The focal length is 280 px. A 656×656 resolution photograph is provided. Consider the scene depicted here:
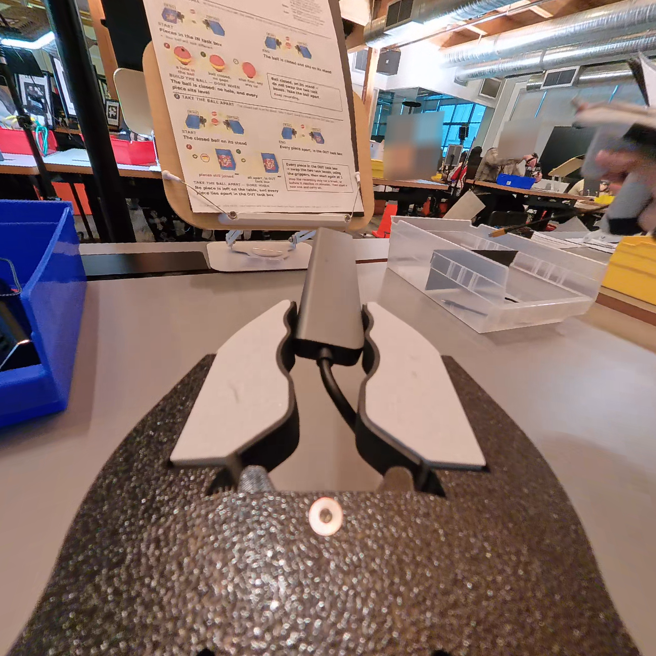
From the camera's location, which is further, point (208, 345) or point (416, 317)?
point (416, 317)

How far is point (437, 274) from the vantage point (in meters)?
0.454

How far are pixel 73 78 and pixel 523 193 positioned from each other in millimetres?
3679

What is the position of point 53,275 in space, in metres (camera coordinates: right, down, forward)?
(-0.221, -0.043, 0.222)

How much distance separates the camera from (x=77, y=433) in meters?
0.204

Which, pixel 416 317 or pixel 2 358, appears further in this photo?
pixel 416 317

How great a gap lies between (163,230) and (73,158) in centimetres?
49.7

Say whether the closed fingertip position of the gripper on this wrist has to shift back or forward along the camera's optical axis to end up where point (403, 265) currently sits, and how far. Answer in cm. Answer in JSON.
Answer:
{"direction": "forward", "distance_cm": 39.7}

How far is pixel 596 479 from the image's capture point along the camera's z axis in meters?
0.220

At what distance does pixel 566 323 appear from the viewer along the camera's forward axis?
462 mm

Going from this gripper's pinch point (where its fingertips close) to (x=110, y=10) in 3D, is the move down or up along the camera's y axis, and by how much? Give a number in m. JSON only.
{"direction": "up", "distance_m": 1.187}

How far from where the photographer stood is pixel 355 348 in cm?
10.7

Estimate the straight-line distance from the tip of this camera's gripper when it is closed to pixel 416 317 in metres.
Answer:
0.305

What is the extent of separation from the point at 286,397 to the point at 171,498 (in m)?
0.033

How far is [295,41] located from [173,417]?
58.5cm

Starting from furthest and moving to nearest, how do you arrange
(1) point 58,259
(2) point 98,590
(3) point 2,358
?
(1) point 58,259
(3) point 2,358
(2) point 98,590

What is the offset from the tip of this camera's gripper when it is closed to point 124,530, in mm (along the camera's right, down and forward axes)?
(-37, 48, -93)

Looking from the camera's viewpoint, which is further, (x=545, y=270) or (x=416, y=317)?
(x=545, y=270)

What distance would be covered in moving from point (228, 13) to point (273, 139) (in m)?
0.165

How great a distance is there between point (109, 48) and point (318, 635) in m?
5.599

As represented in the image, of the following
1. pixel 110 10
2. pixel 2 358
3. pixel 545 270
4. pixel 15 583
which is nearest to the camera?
pixel 15 583

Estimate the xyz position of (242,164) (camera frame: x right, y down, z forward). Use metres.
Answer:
(-0.122, -0.232, 0.392)

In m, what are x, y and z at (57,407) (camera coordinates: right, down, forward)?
(-0.205, 0.060, 0.209)

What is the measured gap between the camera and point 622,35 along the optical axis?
12.841 feet

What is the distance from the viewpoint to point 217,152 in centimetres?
37.6

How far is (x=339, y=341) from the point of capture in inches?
4.23

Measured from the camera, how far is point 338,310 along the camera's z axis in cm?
12.2
